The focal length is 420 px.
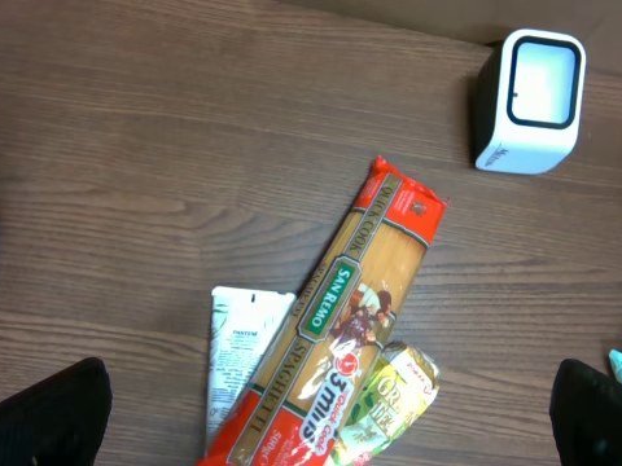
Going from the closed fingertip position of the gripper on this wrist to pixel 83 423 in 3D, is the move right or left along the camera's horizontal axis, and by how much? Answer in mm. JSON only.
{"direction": "left", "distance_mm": 49}

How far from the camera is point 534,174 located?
459 millimetres

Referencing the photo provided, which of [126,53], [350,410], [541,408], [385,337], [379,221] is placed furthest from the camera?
[126,53]

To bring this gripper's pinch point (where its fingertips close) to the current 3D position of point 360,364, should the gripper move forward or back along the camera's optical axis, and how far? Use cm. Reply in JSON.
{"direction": "forward", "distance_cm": 23.0}

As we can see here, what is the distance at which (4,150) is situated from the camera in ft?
1.32

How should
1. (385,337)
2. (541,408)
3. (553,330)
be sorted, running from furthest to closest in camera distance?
(553,330)
(385,337)
(541,408)

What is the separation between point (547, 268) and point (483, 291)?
0.08m

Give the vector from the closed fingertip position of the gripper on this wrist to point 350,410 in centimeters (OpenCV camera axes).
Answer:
(2.8, 10.1, 22.2)

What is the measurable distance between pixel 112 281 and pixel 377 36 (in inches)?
15.20

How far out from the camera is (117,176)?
16.06 inches

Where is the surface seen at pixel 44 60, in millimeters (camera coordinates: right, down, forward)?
(-269, -175, 432)

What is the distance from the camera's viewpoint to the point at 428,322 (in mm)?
403

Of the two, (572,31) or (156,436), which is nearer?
(156,436)

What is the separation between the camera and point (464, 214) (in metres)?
0.44

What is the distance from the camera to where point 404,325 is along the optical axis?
0.40m

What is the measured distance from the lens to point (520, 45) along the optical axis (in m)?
0.40

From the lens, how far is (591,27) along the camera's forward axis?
45.2 centimetres

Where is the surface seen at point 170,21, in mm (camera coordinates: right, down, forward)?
(-152, -230, 459)

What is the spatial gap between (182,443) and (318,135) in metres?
0.32

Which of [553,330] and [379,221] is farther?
[553,330]

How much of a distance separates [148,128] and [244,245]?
153 mm

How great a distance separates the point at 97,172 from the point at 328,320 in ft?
0.86

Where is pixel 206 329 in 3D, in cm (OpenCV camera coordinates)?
(-9.3, 8.7, 38.0)

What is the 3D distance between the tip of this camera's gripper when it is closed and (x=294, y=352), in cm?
23.6

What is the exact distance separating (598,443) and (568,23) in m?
0.52

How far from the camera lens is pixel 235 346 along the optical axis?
14.00 inches
